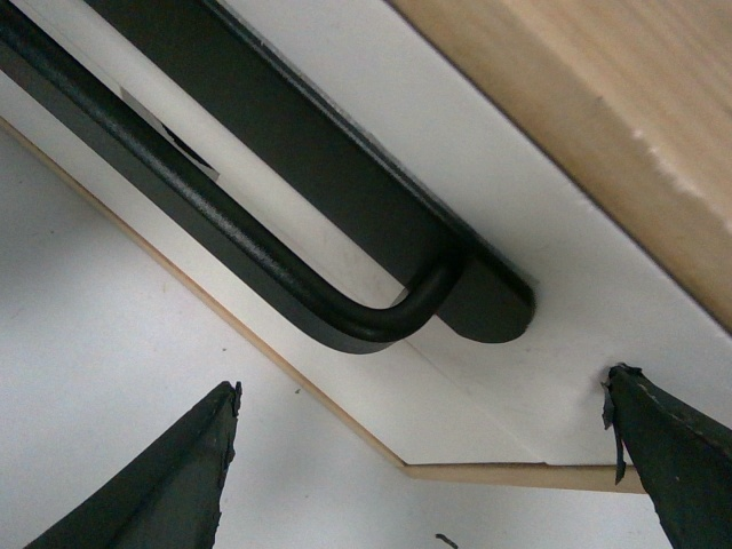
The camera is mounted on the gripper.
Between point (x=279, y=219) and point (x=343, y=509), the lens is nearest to point (x=279, y=219).
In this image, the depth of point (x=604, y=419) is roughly ten centimetres.
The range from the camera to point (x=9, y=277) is twenty-three centimetres.
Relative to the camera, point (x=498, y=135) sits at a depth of eight centimetres.
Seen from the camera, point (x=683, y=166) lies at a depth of seven centimetres.
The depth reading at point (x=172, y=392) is twenty-four centimetres.
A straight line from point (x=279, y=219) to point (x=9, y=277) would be nineteen centimetres long.
